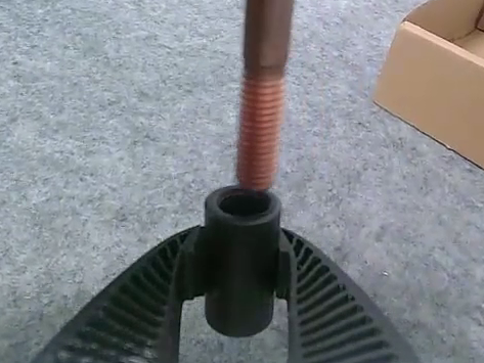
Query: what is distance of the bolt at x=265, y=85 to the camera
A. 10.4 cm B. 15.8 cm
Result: A
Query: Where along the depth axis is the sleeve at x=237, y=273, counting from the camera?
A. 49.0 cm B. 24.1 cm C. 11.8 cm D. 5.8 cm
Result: C
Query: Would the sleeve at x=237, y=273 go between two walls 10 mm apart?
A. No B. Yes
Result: A
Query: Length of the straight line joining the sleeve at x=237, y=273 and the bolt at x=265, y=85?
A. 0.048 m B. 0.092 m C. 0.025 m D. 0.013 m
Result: A
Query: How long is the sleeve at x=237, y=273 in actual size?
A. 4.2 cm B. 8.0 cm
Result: A
